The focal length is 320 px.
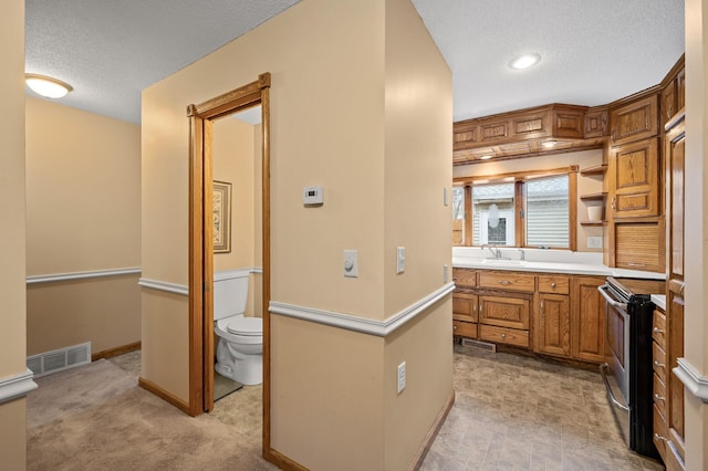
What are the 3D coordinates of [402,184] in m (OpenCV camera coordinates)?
(0.23, -0.24, 1.51)

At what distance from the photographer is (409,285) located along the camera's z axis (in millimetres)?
1599

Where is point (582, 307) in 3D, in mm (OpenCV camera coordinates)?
(2033, 645, 2818)

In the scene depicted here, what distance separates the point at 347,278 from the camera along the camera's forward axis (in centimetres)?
144

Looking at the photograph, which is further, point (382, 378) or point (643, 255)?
point (643, 255)

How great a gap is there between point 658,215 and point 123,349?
5047 mm

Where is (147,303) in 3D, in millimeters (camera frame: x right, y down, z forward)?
(-1616, 533, 2480)

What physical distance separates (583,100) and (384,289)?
2757 mm

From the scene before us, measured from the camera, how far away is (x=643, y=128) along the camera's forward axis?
263 centimetres

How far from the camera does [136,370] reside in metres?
2.83

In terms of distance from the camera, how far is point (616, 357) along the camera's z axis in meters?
2.09

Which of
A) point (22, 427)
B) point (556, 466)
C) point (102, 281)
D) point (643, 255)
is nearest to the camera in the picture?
point (22, 427)

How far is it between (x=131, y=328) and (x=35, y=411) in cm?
122

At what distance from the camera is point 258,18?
1700mm

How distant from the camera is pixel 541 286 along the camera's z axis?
2.97m

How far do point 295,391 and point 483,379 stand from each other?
5.88 ft

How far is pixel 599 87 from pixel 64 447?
4.39 metres

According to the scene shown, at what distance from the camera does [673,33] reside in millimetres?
1829

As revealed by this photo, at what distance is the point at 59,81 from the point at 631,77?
4.33 metres

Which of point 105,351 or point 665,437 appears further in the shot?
point 105,351

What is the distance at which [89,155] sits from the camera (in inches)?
121

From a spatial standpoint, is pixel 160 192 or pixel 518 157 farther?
pixel 518 157

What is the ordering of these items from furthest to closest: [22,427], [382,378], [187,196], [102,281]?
1. [102,281]
2. [187,196]
3. [382,378]
4. [22,427]
